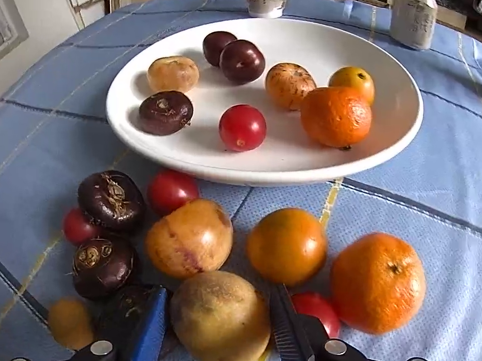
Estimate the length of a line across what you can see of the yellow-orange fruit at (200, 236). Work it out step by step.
Actual span ≈ 4.2 cm
Edges: (154, 266), (229, 218)
Span in pixels = √((229 − 154)² + (266 − 218)²) = 89 px
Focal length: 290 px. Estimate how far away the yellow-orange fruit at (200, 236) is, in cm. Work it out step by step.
Depth = focal length × actual span ÷ span in pixels = 290 × 4.2 ÷ 89 = 13.7 cm
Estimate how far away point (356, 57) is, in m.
0.23
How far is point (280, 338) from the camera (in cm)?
9.6
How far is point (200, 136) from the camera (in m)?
0.20
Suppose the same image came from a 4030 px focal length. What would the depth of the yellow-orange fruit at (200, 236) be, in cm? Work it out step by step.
Depth = focal length × actual span ÷ span in pixels = 4030 × 4.2 ÷ 89 = 190.2 cm
